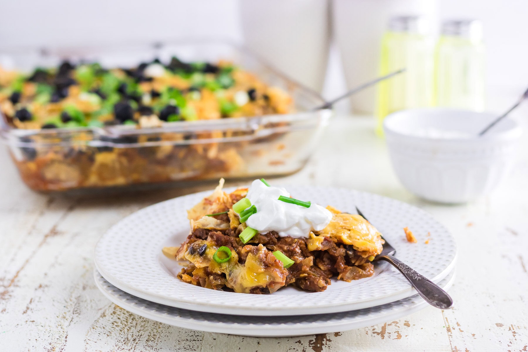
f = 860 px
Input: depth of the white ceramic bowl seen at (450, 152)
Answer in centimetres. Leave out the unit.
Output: 66.7
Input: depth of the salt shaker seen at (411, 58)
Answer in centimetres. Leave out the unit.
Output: 89.2
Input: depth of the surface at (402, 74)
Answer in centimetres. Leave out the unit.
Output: 89.8
